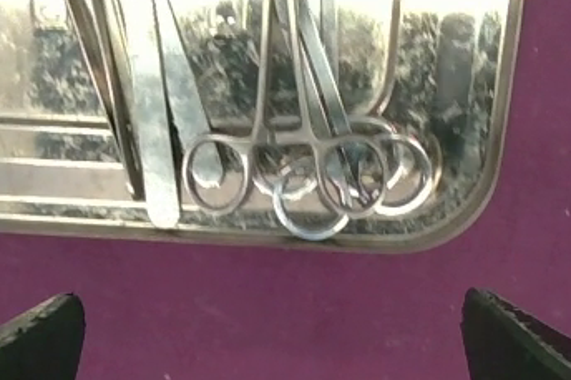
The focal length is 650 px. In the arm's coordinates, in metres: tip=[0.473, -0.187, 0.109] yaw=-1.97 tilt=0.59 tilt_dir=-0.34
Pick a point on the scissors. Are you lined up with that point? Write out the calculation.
Scissors: at (329, 150)
Where the gripper would land: (292, 204)
Error right in the picture ≈ 0.013 m
Error up in the picture ≈ 0.020 m
Picture right, in the arm's axes = (cos(yaw), sin(yaw)) = (cos(-1.97), sin(-1.97)) = (-0.389, -0.921)
Picture up, in the arm's axes = (-sin(yaw), cos(yaw)) = (0.921, -0.389)
Move = error right · picture right + error up · picture up = 0.013 · (-0.389, -0.921) + 0.020 · (0.921, -0.389) = (0.013, -0.020) m
New position = tip + move = (0.473, -0.187) + (0.013, -0.020) = (0.486, -0.207) m
Length of the move = √(0.013² + (-0.020)²) = 0.024 m
Lined up (within 0.02 m)? 0.024 ≥ 0.02, so no
